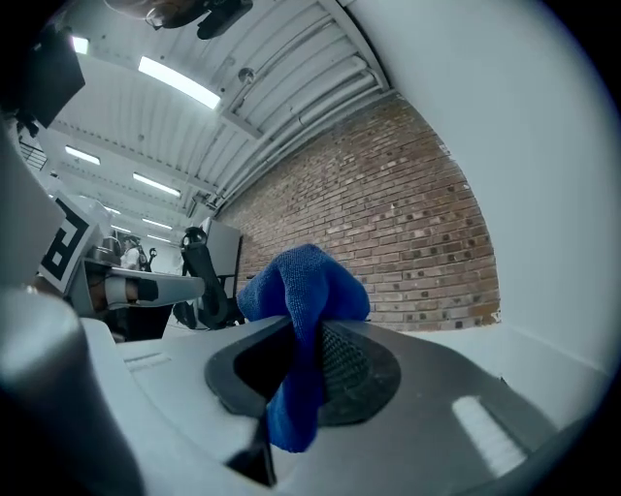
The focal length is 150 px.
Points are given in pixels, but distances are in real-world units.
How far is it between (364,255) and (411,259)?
0.296 m

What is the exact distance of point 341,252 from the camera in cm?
104.6

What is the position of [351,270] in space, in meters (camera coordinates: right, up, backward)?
(0.298, -0.186, -0.961)

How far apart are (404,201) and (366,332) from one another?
101.0 centimetres

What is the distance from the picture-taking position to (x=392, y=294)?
2.489ft

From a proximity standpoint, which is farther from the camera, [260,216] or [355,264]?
[260,216]

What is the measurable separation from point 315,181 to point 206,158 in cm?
231.3

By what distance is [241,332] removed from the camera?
7.1cm

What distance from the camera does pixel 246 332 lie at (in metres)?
0.071

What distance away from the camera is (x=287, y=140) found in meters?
1.709

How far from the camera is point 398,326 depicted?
2.244ft

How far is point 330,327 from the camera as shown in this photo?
8.5cm

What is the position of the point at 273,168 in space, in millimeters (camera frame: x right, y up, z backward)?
(-533, 1162, -2078)

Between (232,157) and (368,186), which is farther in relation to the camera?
(232,157)

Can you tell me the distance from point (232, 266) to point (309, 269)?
2114mm

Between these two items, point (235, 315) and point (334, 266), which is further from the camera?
point (235, 315)

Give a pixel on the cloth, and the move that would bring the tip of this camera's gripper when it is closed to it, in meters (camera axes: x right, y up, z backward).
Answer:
(303, 300), offset (0.004, 0.013, 0.009)

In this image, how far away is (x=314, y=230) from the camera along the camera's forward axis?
4.117 feet
